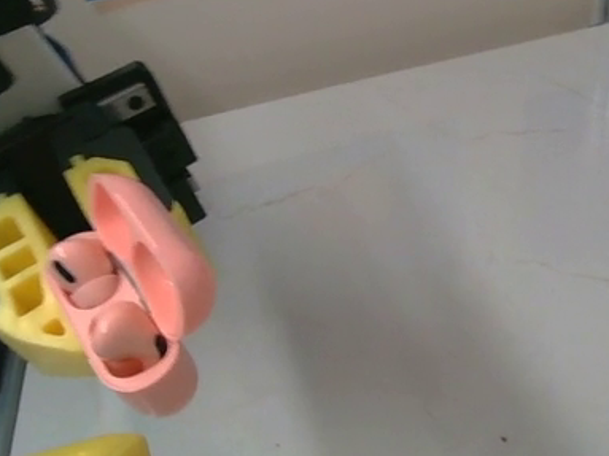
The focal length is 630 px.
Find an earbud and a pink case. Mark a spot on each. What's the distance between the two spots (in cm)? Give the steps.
Earbud: at (126, 339), depth: about 15.7 cm
Pink case: at (158, 255), depth: about 15.3 cm
Difference across the image: about 2.3 cm
Depth difference = 15.7 - 15.3 = 0.4 cm
Distance = sqrt(difference across the image^2 + depth difference^2) = sqrt(2.3^2 + 0.4^2) = 2.3 cm
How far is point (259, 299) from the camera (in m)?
0.462
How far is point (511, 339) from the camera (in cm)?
40.7
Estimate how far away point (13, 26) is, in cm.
18.8
